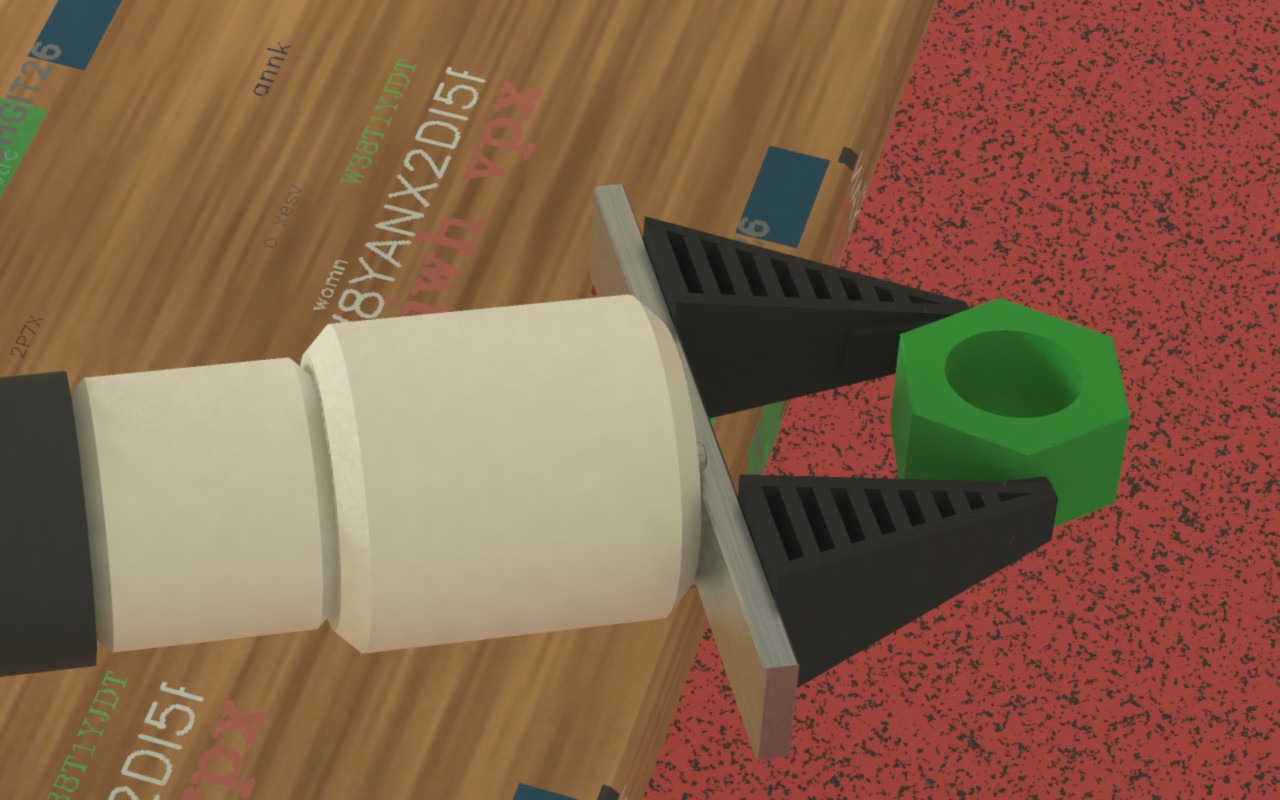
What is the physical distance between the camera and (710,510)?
1.985 feet

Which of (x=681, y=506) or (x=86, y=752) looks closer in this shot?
(x=681, y=506)

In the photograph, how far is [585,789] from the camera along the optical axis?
72.9cm

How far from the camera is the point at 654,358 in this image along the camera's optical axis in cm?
60.8

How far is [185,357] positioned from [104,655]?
7.7cm

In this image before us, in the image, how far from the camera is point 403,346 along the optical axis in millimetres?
606

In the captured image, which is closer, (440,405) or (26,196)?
(440,405)

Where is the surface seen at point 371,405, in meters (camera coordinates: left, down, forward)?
(0.045, 0.001, 0.597)

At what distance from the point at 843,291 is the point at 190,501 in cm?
13.3

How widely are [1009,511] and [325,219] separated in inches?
9.72

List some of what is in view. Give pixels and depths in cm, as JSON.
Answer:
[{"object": "nut", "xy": [1013, 382], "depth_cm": 65.5}]

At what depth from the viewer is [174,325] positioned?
31.36 inches

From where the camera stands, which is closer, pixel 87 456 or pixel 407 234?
pixel 87 456

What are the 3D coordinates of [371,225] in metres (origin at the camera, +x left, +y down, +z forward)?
(0.061, -0.039, 0.812)

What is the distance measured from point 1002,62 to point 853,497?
1.078 m

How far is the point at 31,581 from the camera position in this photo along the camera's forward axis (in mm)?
587

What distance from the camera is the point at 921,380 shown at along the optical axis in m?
0.635

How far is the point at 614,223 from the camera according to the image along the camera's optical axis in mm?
666
